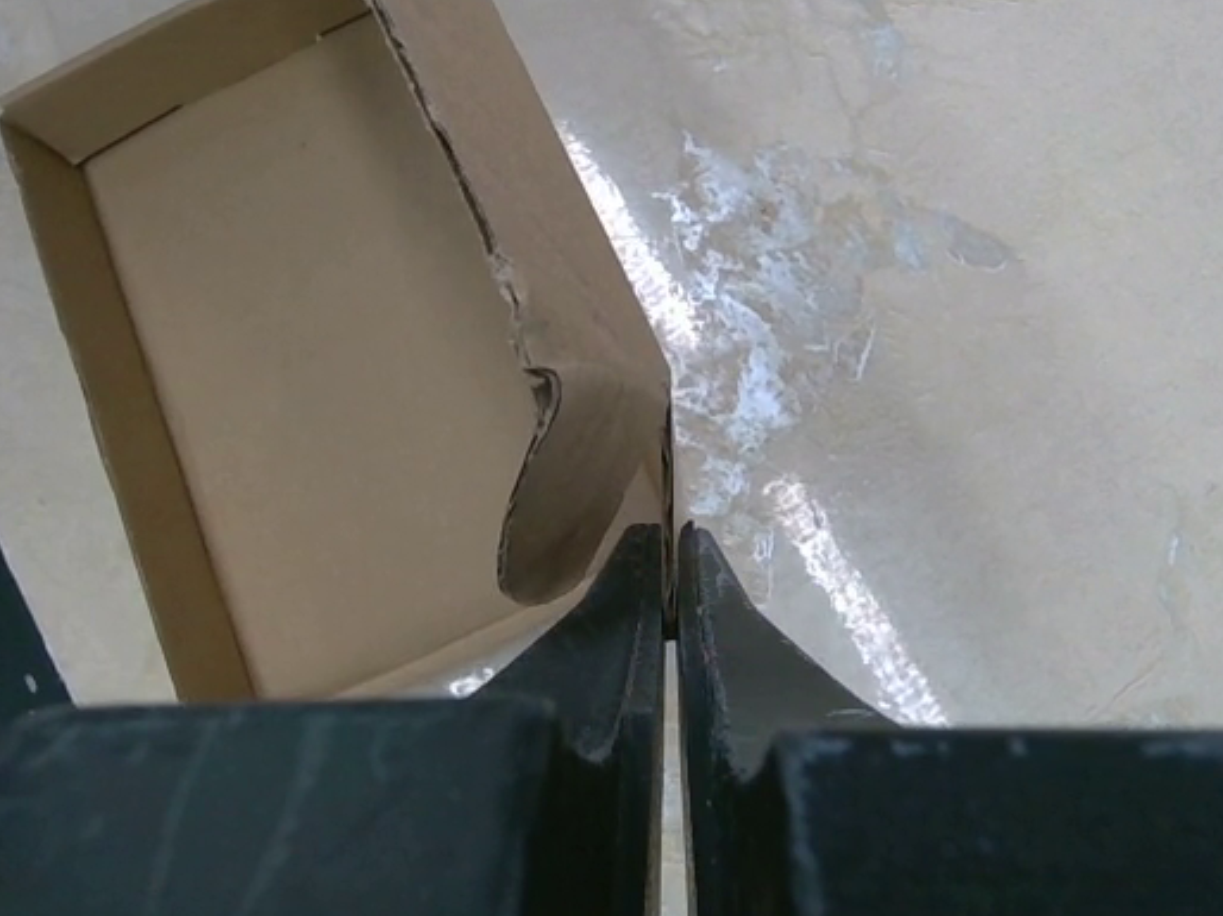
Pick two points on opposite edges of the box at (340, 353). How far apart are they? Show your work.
Actual span ≈ 20.7 cm
Opposite edges: (179, 8), (478, 648)
Apparent span = √((478 − 179)² + (648 − 8)²) = 706 px
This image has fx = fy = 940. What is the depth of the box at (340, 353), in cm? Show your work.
Distance from the camera = focal length × actual span ÷ apparent span = 940 × 20.7 ÷ 706 = 27.6 cm
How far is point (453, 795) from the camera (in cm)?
3.2
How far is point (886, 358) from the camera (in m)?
0.306
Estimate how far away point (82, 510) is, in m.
0.308
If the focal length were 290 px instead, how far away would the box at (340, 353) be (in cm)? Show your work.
Distance from the camera = focal length × actual span ÷ apparent span = 290 × 20.7 ÷ 706 = 8.5 cm
